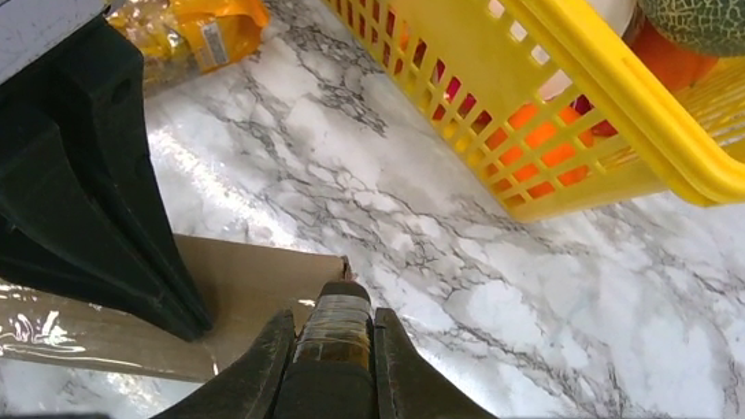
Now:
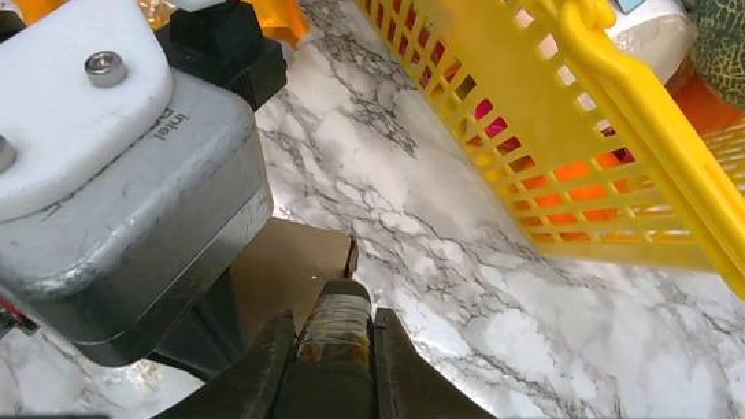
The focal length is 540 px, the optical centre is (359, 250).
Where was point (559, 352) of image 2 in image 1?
[546, 321]
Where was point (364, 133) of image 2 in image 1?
[334, 117]
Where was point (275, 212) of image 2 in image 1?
[250, 199]
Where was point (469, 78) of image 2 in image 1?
[420, 42]
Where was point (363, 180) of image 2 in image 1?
[335, 162]
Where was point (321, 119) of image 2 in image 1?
[290, 107]
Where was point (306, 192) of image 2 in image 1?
[279, 177]
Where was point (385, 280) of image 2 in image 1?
[362, 257]
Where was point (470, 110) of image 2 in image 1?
[428, 77]
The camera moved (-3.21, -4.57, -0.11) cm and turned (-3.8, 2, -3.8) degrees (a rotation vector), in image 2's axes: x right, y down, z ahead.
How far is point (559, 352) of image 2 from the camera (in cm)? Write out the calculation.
In image 1: (546, 321)
Lens distortion: small
Without the rotation = (546, 321) rotated by (3.8, -2, 3.8) degrees = (520, 296)
Shift in y = 296 - 352 = -56 px
Pixels from centre = 296 - 250 = 46 px
Depth = (focal length * move down - pixels from centre * move ahead) / shift = (540 * (-4.57) - 46 * (-0.11)) / (-56) = (-2467.8 - (-5.06)) / (-56) = -2462.74 / (-56) = 44.0 cm
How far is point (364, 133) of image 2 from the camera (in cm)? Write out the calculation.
In image 1: (334, 117)
Lens distortion: small
Without the rotation = (334, 117) rotated by (3.8, -2, 3.8) degrees = (325, 76)
Shift in y = 76 - 133 = -57 px
Pixels from centre = 76 - 250 = -174 px
Depth = (focal length * move down - pixels from centre * move ahead) / shift = (540 * (-4.57) - (-174) * (-0.11)) / (-57) = (-2467.8 - 19.14) / (-57) = -2486.94 / (-57) = 43.6 cm
